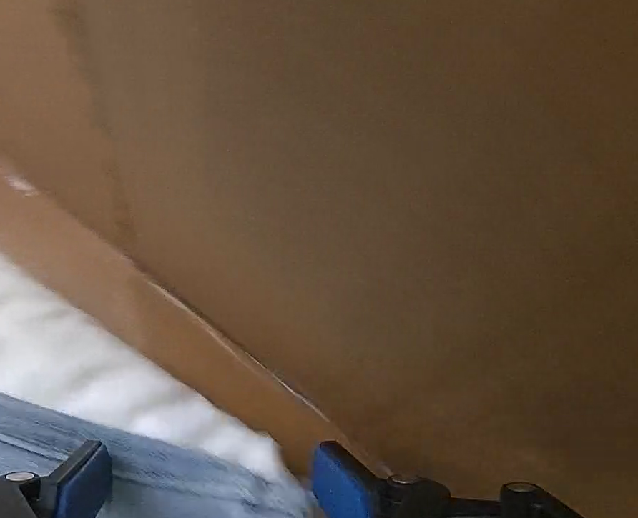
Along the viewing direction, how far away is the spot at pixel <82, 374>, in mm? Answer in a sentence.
The distance from the camera to the spot at pixel <82, 374> is 163 mm.
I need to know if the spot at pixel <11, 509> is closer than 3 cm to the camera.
Nope.
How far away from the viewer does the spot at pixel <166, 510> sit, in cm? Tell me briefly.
The spot at pixel <166, 510> sits 14 cm from the camera.
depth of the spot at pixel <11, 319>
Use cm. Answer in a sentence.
The distance from the camera to the spot at pixel <11, 319> is 17 cm.
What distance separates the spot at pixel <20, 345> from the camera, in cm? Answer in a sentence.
From the viewpoint of this photo, the spot at pixel <20, 345> is 17 cm away.
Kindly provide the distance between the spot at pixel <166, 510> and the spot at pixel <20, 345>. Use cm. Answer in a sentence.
The straight-line distance between the spot at pixel <166, 510> and the spot at pixel <20, 345> is 8 cm.
